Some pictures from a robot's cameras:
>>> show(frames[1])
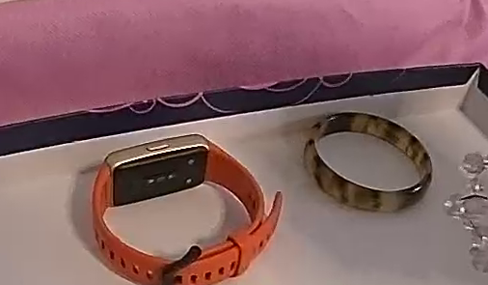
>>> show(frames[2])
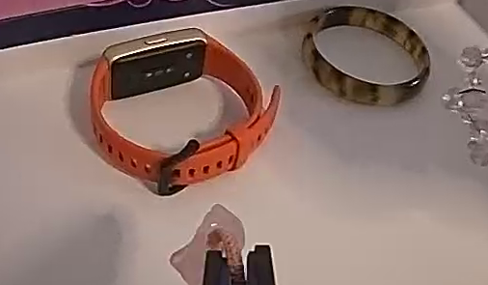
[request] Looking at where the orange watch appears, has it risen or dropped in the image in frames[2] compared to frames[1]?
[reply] risen
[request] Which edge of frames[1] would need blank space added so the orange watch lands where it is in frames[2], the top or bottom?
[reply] bottom
